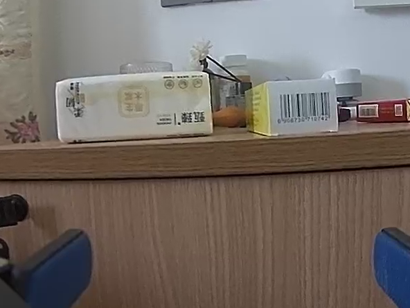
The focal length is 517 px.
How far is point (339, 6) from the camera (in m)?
0.776
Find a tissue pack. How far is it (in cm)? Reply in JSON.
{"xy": [135, 107], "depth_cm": 42.2}
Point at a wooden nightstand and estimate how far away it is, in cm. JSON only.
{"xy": [211, 152], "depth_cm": 35.8}
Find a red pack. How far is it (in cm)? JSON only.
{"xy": [391, 110], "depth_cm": 47.9}
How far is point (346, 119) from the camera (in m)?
0.635
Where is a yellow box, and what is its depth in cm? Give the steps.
Location: (294, 107)
Edge pixels: (290, 81), (293, 135)
Span in the image = √((293 - 290)² + (135 - 81)²) = 54 px
Actual span ≈ 3.8 cm
Distance from the camera = focal length × actual span / span in the image = 517 × 3.8 / 54 = 36.4 cm
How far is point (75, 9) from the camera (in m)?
0.837
